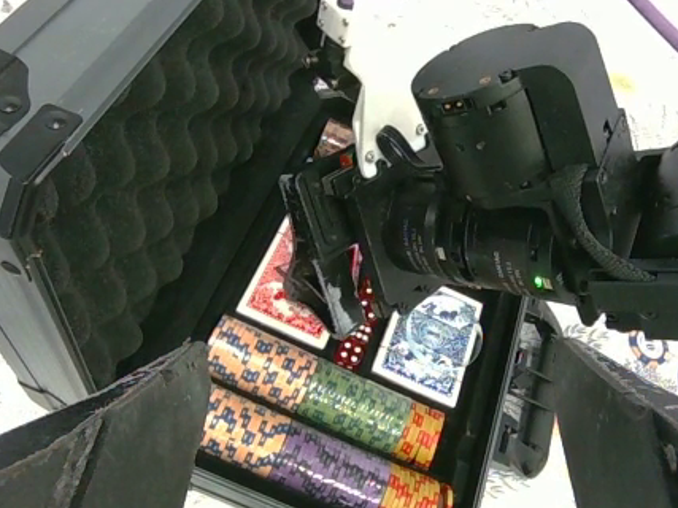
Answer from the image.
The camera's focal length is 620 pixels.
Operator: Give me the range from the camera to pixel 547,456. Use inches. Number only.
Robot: 17.2
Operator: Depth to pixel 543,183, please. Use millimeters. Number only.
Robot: 239
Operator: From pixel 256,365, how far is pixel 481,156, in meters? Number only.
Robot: 0.212
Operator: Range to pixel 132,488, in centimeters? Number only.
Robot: 10.6
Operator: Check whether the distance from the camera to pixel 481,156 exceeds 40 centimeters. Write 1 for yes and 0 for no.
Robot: 0
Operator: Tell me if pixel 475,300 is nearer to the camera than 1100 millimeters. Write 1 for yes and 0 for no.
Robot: 1
